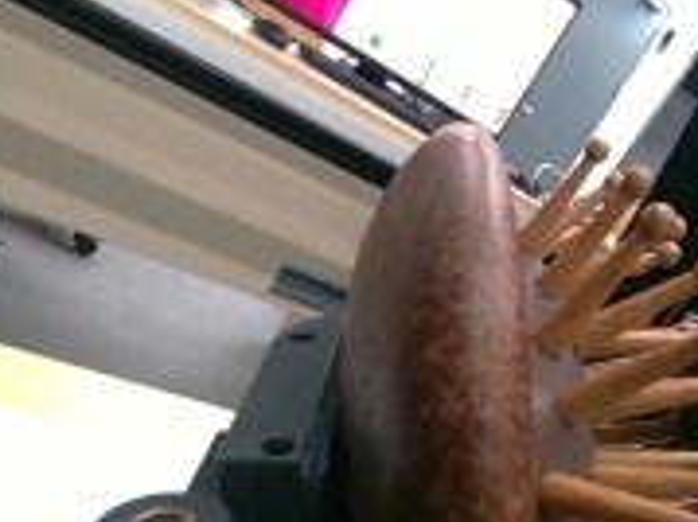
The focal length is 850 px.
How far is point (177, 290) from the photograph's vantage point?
2.322m

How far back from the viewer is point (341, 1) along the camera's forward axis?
5.829 ft

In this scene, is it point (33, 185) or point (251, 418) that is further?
point (33, 185)

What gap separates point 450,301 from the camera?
0.248ft

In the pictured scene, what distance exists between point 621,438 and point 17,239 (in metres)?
2.149

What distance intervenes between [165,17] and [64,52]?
162 mm

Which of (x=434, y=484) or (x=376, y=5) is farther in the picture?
(x=376, y=5)

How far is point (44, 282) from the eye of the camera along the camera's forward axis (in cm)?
197.0

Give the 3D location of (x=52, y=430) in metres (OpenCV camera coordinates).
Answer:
(-0.142, 0.083, 0.419)

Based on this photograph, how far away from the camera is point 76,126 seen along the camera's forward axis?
1.408 meters

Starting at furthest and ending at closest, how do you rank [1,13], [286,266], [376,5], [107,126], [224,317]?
[224,317]
[376,5]
[286,266]
[107,126]
[1,13]

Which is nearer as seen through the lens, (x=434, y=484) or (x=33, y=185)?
(x=434, y=484)

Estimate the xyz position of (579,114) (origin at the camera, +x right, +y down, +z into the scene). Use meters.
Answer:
(1.453, -0.916, 5.300)

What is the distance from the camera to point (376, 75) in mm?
1853

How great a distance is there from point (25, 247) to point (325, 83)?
3.137ft

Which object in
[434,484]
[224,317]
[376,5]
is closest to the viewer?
[434,484]

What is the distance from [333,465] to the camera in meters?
0.086

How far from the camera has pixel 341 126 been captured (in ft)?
4.932

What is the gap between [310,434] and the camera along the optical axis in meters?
0.083

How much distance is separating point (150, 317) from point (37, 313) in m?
0.311

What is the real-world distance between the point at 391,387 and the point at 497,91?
192.3cm

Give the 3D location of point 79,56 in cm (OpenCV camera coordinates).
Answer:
(-40.2, -30.6, 135.8)
